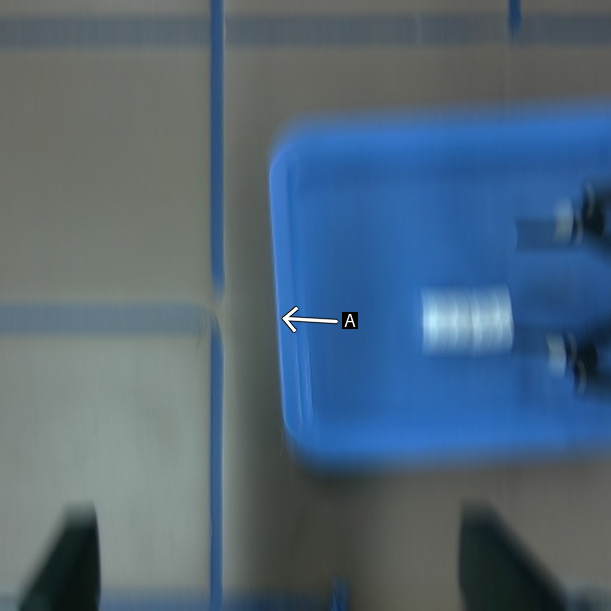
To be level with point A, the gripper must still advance 30.3 centimetres.
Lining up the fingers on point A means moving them 2.3 centimetres to the right and 1.5 centimetres up.
